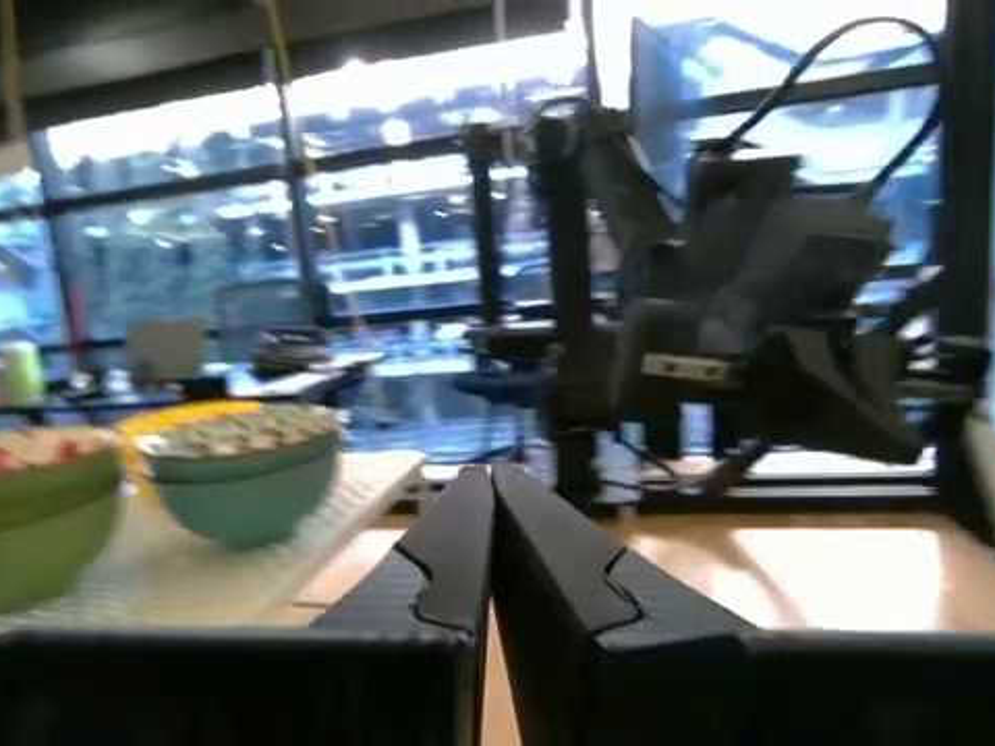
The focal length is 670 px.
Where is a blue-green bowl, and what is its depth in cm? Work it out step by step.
Pixel: (243, 510)
Edge pixels: (178, 520), (328, 488)
Size in the image = sqrt((328 - 178)^2 + (520 - 488)^2) = 153 px
True size ≈ 8.4 cm
Depth = focal length * true size / size in the image = 670 * 8.4 / 153 = 36.8 cm
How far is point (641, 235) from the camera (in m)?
0.551
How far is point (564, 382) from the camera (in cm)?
72.2
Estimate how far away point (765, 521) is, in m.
0.676
